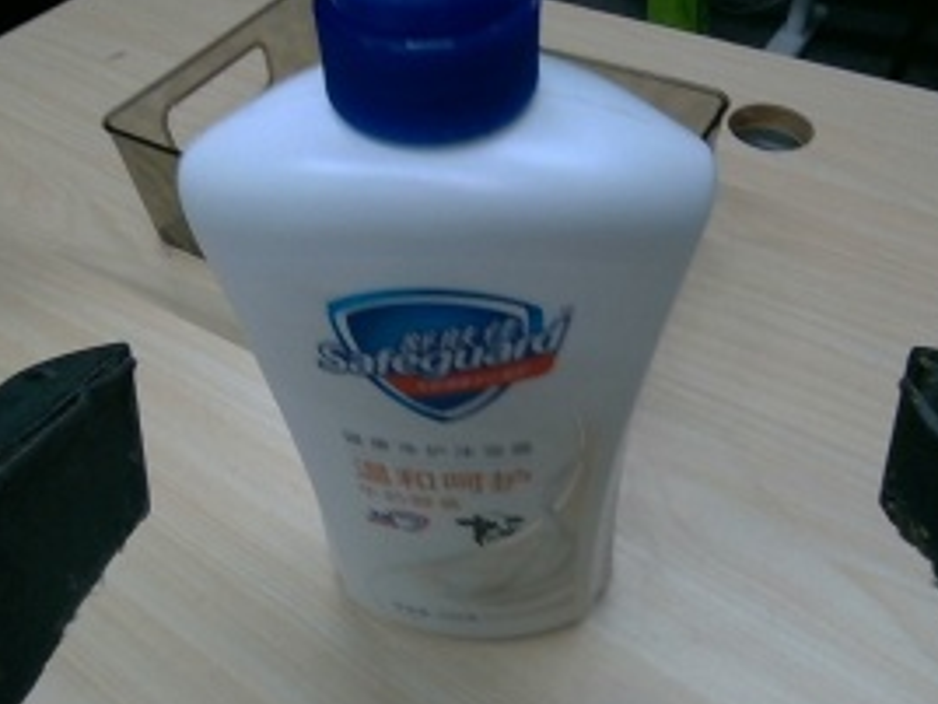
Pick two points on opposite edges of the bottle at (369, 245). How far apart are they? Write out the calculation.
Physical span ~ 9.6 cm
Endpoints: (179, 192), (661, 327)
Apparent span = sqrt((661 - 179)**2 + (327 - 192)**2) = 501 px
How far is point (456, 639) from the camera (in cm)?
27.1
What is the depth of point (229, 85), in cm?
53.0
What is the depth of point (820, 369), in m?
0.339
